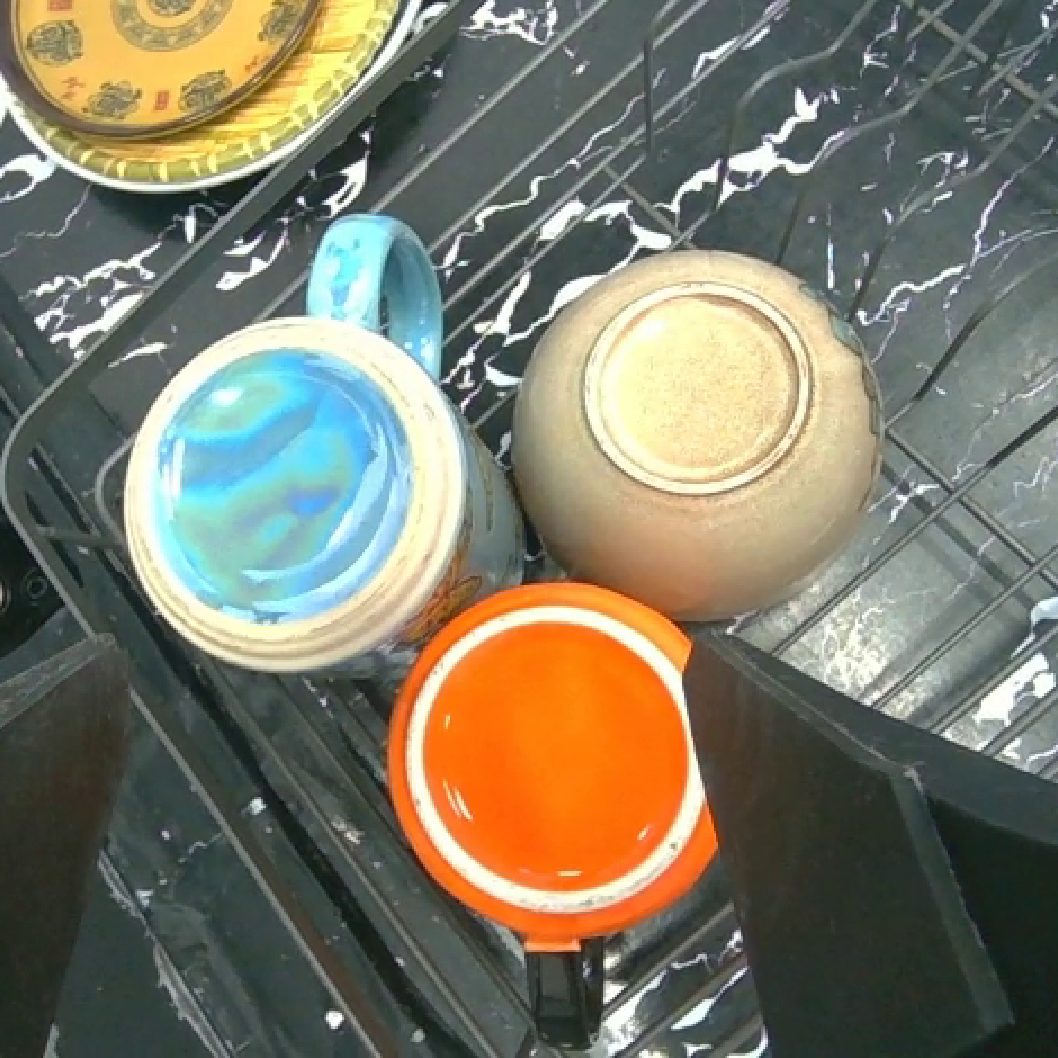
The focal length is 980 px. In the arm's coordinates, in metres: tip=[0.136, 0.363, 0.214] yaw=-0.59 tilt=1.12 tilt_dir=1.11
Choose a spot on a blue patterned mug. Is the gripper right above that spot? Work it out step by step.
Blue patterned mug: at (296, 491)
Where the gripper would land: (506, 688)
Error right in the image ≈ -0.041 m
Error up in the image ≈ 0.043 m
Image right, in the arm's axes = (cos(yaw), sin(yaw)) = (cos(-0.59), sin(-0.59)) = (0.831, -0.556)
Image up, in the arm's axes = (-sin(yaw), cos(yaw)) = (0.556, 0.831)
Move = error right × image right + error up × image up = -0.041 × (0.831, -0.556) + 0.043 × (0.556, 0.831) = (-0.010, 0.059) m
New position = tip + move = (0.136, 0.363) + (-0.010, 0.059) = (0.126, 0.422) m
Length of the move = √((-0.010)² + 0.059²) = 0.060 m
Lined up (within 0.02 m)? 0.060 ≥ 0.02, so no
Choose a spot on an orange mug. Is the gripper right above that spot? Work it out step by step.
Orange mug: at (552, 757)
Where the gripper would land: (506, 688)
Error right in the image ≈ 0.011 m
Error up in the image ≈ -0.016 m
Image right, in the arm's axes = (cos(yaw), sin(yaw)) = (cos(-0.59), sin(-0.59)) = (0.831, -0.556)
Image up, in the arm's axes = (-sin(yaw), cos(yaw)) = (0.556, 0.831)
Move = error right × image right + error up × image up = 0.011 × (0.831, -0.556) + (-0.016) × (0.556, 0.831) = (0.000, -0.019) m
New position = tip + move = (0.136, 0.363) + (0.000, -0.019) = (0.136, 0.344) m
Length of the move = √(0.000² + (-0.019)²) = 0.019 m
Lined up (within 0.02 m)? 0.019 < 0.02, so yes
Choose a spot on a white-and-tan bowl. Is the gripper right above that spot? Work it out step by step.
White-and-tan bowl: at (703, 428)
Where the gripper would land: (506, 688)
Error right in the image ≈ 0.050 m
Error up in the image ≈ 0.067 m
Image right, in the arm's axes = (cos(yaw), sin(yaw)) = (cos(-0.59), sin(-0.59)) = (0.831, -0.556)
Image up, in the arm's axes = (-sin(yaw), cos(yaw)) = (0.556, 0.831)
Move = error right × image right + error up × image up = 0.050 × (0.831, -0.556) + 0.067 × (0.556, 0.831) = (0.079, 0.028) m
New position = tip + move = (0.136, 0.363) + (0.079, 0.028) = (0.215, 0.391) m
Length of the move = √(0.079² + 0.028²) = 0.084 m
Lined up (within 0.02 m)? 0.084 ≥ 0.02, so no
